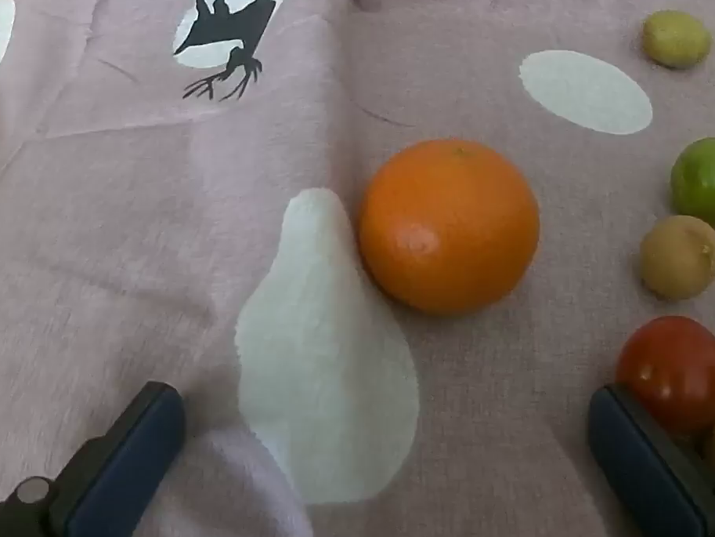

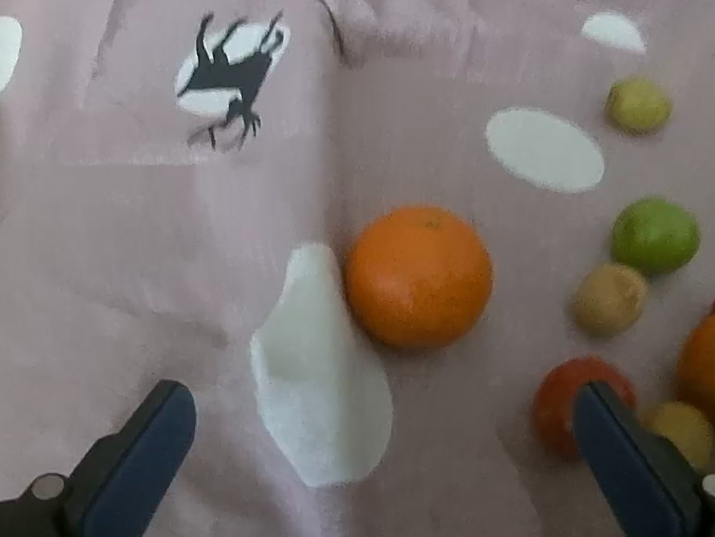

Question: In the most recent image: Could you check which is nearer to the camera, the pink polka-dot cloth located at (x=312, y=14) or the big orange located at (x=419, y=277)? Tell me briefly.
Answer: The big orange.

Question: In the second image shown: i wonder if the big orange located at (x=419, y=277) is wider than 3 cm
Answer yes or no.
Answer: yes

